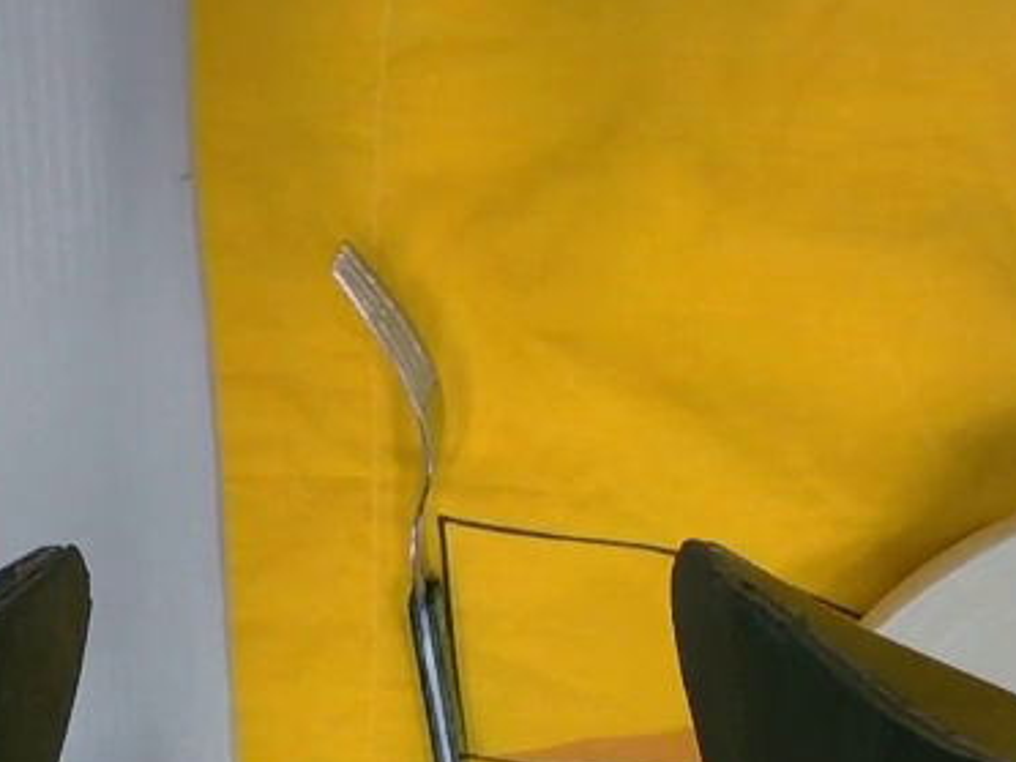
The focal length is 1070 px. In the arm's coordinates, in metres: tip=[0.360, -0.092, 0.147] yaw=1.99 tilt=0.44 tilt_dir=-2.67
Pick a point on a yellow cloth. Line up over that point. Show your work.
Yellow cloth: pixel (766, 121)
Going straight down, the gripper lands at: (393, 293)
Offset right in the picture ≈ 0.085 m
Offset up in the picture ≈ 0.042 m
Picture right, in the arm's axes = (cos(yaw), sin(yaw)) = (cos(1.99), sin(1.99)) = (-0.407, 0.913)
Picture up, in the arm's axes = (-sin(yaw), cos(yaw)) = (-0.913, -0.407)
Move = offset right × picture right + offset up × picture up = 0.085 × (-0.407, 0.913) + 0.042 × (-0.913, -0.407) = (-0.073, 0.061) m
Goal = tip + move = (0.360, -0.092) + (-0.073, 0.061) = (0.287, -0.031) m
Distance to move = √((-0.073)² + 0.061²) = 0.095 m
Lined up to begin with (within 0.02 m)? 0.095 ≥ 0.02, so no
